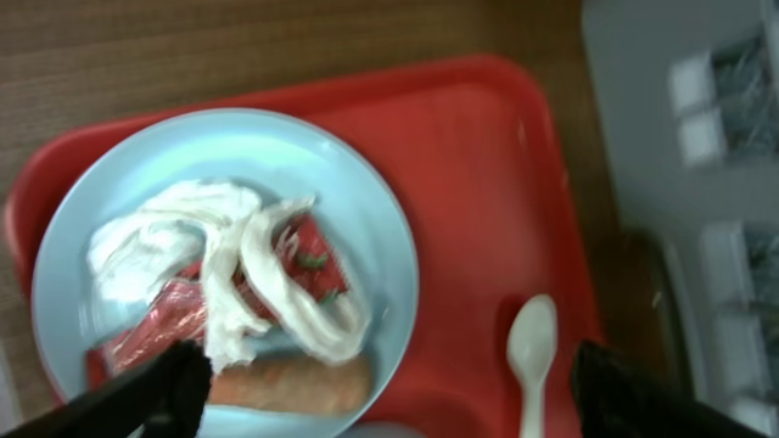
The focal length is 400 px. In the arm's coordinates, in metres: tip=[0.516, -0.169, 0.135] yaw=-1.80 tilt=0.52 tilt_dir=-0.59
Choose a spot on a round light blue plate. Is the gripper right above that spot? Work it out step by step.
Round light blue plate: pixel (250, 146)
Where the gripper would land: (344, 291)
Gap right in the picture ≈ -0.051 m
Gap up in the picture ≈ 0.076 m
Picture right, in the arm's axes = (cos(yaw), sin(yaw)) = (cos(-1.80), sin(-1.80)) = (-0.227, -0.974)
Picture up, in the arm's axes = (-sin(yaw), cos(yaw)) = (0.974, -0.227)
Move = gap right × picture right + gap up × picture up = -0.051 × (-0.227, -0.974) + 0.076 × (0.974, -0.227) = (0.086, 0.032) m
New position = tip + move = (0.516, -0.169) + (0.086, 0.032) = (0.602, -0.137) m
Length of the move = √(0.086² + 0.032²) = 0.092 m
Lined up (within 0.02 m)? 0.092 ≥ 0.02, so no
